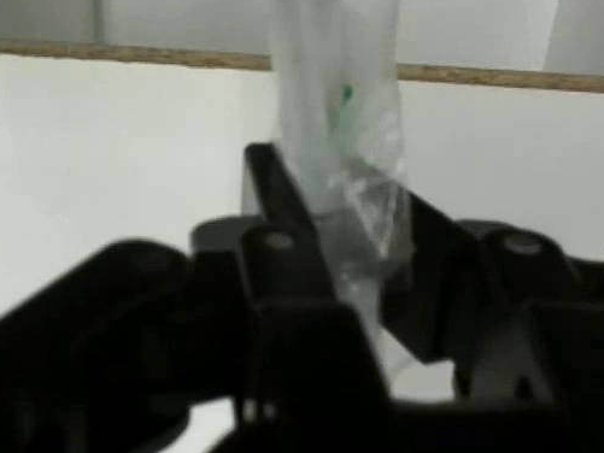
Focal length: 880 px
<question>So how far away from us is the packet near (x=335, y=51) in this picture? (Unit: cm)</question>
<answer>16.0 centimeters</answer>
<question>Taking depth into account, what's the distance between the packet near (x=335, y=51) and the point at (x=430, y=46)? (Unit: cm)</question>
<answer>43.1 centimeters</answer>
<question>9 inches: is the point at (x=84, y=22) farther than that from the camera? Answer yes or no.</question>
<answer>Yes</answer>
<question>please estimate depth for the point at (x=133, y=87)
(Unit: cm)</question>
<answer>27.4 centimeters</answer>
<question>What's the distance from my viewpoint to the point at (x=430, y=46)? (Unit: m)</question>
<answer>0.576 meters</answer>
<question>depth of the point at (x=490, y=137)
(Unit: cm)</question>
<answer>28.8 centimeters</answer>
